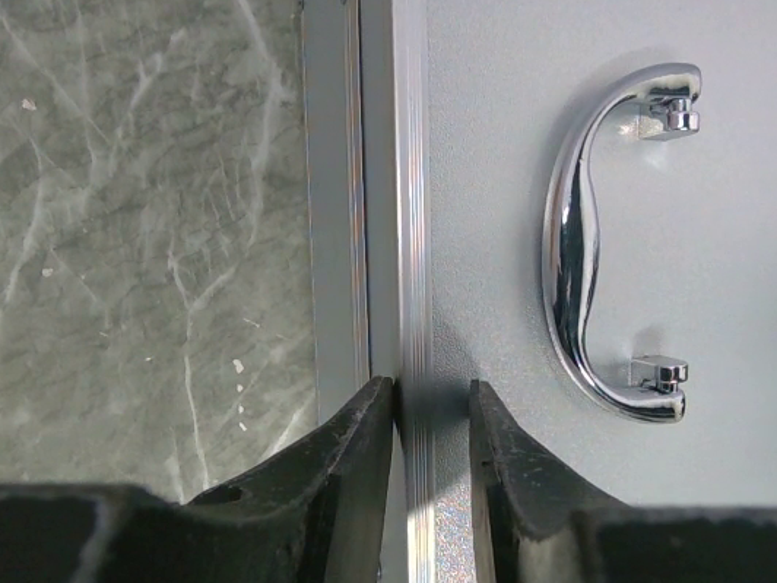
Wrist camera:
How far does the handle at [589, 247] sit from the gripper fingertips?
A. 2.9 centimeters
B. 5.1 centimeters
Answer:
B.
